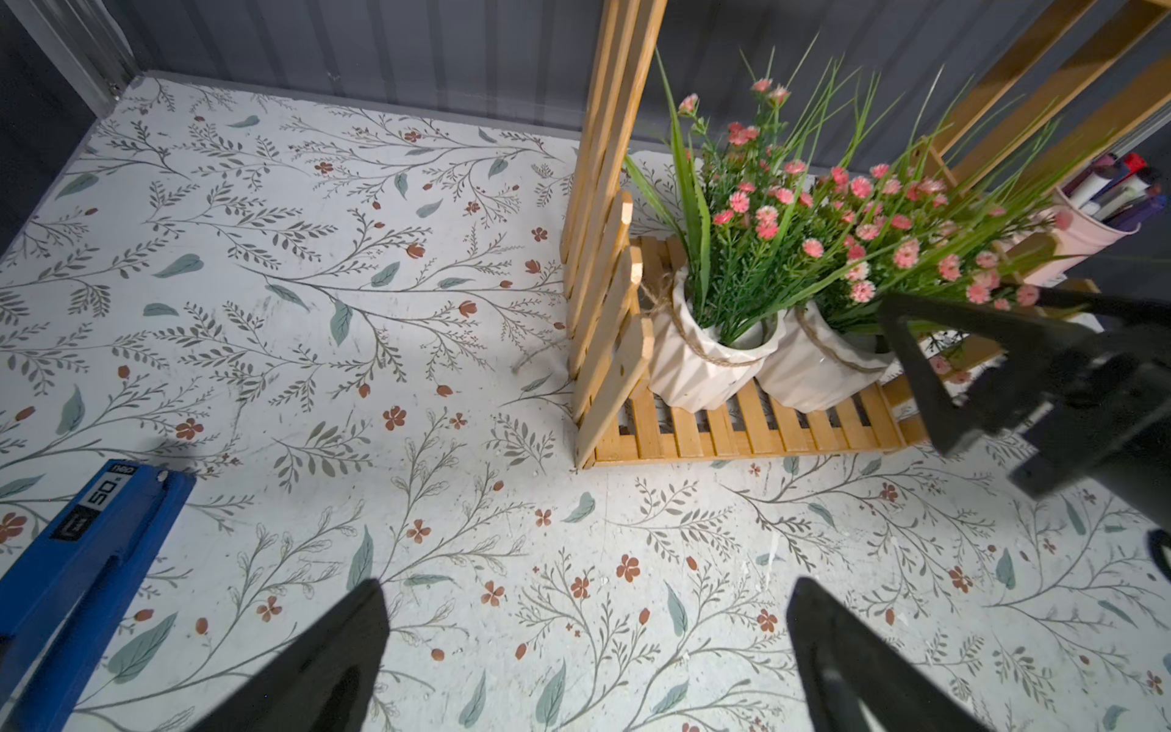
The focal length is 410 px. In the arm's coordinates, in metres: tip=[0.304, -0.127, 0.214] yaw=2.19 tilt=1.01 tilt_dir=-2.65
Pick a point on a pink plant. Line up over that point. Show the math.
Pink plant: pixel (863, 288)
Spot straight below the gripper: (523, 614)
Gap right in the image ~ 0.161 m
Gap up in the image ~ 0.141 m
Image right, in the arm's axes = (cos(yaw), sin(yaw)) = (cos(2.19), sin(2.19)) = (-0.580, 0.814)
Image up, in the arm's axes = (-sin(yaw), cos(yaw)) = (-0.814, -0.580)
Move = gap right * image right + gap up * image up = 0.161 * (-0.580, 0.814) + 0.141 * (-0.814, -0.580) = (-0.208, 0.049) m
Goal = tip + move = (0.304, -0.127) + (-0.208, 0.049) = (0.096, -0.078) m
Distance to move = sqrt((-0.208)**2 + 0.049**2) = 0.214 m
Lined up already (within 0.02 m)? 0.214 >= 0.02, so no
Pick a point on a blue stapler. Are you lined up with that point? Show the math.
Blue stapler: pixel (128, 496)
Spot straight below the gripper: (523, 614)
Gap right in the image ~ -0.222 m
Gap up in the image ~ 0.050 m
Image right, in the arm's axes = (cos(yaw), sin(yaw)) = (cos(2.19), sin(2.19)) = (-0.580, 0.814)
Image up, in the arm's axes = (-sin(yaw), cos(yaw)) = (-0.814, -0.580)
Move = gap right * image right + gap up * image up = -0.222 * (-0.580, 0.814) + 0.050 * (-0.814, -0.580) = (0.088, -0.210) m
Goal = tip + move = (0.304, -0.127) + (0.088, -0.210) = (0.392, -0.337) m
Distance to move = sqrt(0.088**2 + (-0.210)**2) = 0.228 m
Lined up (within 0.02 m)? 0.228 >= 0.02, so no
